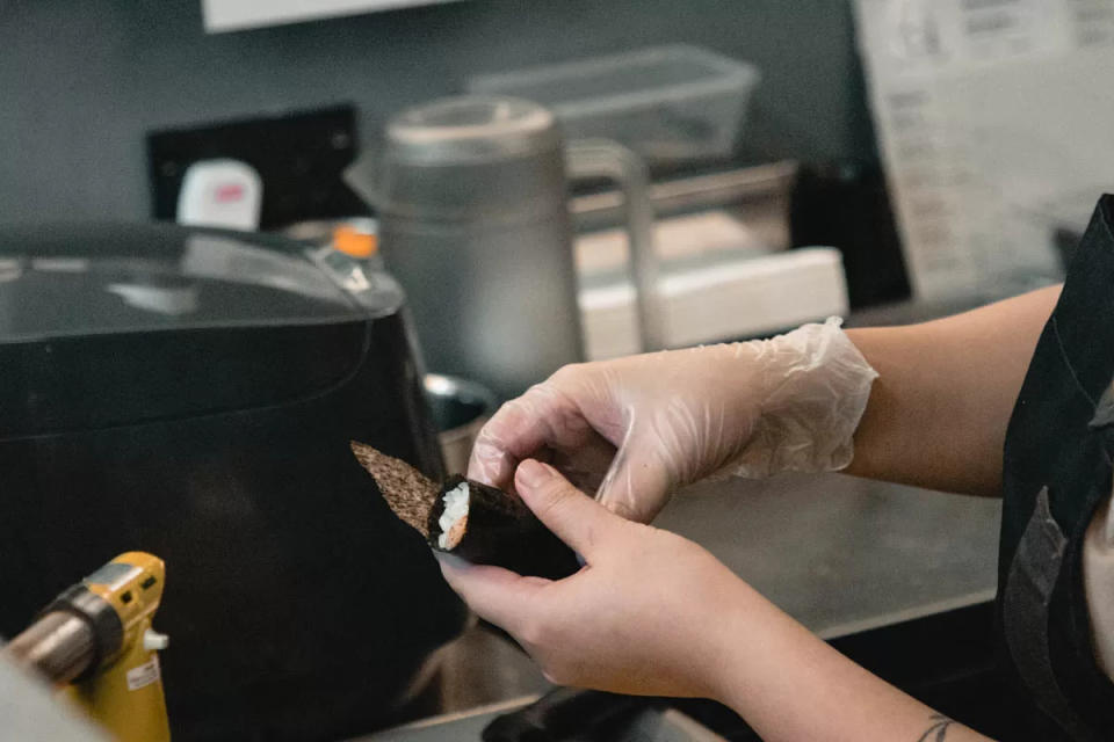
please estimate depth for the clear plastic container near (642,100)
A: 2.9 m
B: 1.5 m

B

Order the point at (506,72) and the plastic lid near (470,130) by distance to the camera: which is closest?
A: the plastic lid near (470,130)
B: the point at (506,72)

A

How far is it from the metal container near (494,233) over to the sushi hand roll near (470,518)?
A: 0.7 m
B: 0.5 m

B

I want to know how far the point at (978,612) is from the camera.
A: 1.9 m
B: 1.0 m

B

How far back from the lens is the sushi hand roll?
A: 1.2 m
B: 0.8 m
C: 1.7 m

B

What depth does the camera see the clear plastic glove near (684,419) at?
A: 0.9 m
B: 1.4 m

A

